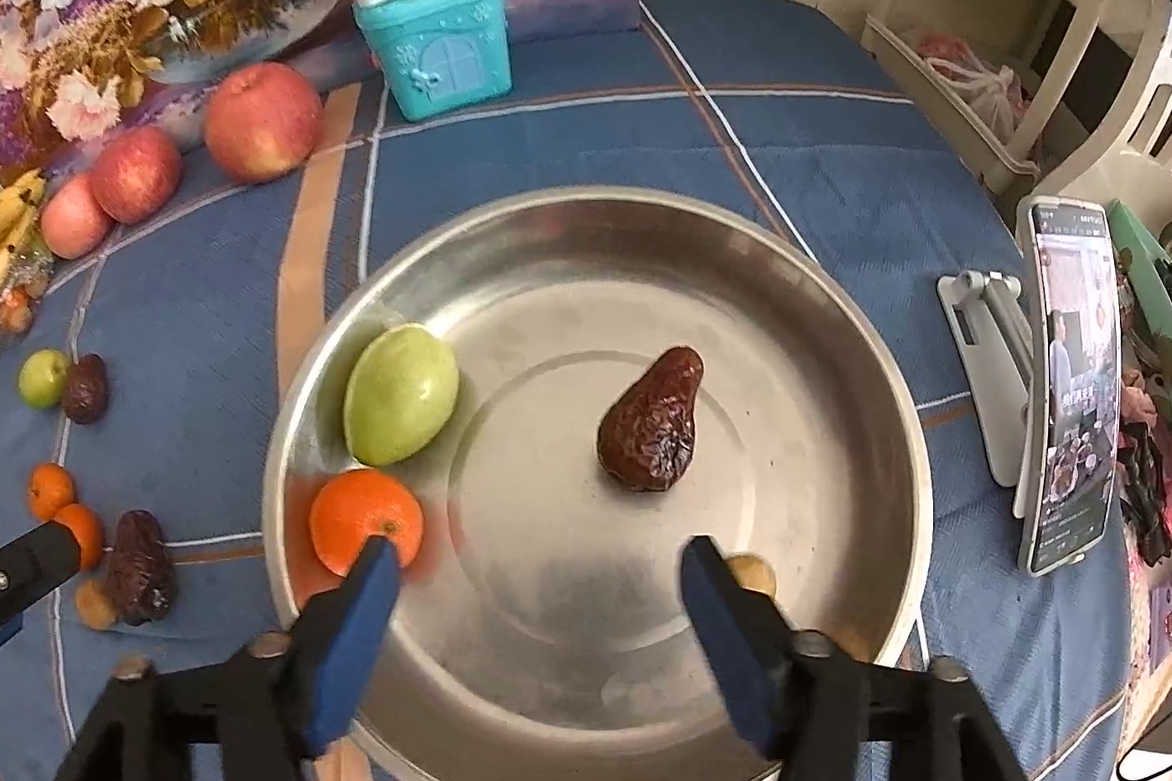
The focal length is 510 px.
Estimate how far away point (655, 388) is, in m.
0.16
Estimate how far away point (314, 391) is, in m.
0.17
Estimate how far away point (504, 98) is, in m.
0.26
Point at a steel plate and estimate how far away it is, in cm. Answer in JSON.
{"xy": [703, 209], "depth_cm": 17.7}
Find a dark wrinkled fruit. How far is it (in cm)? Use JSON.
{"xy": [650, 424], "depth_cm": 15.4}
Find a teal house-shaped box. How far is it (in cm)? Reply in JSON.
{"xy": [439, 52], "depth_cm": 21.8}
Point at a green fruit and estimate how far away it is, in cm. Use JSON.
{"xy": [401, 394], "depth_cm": 16.4}
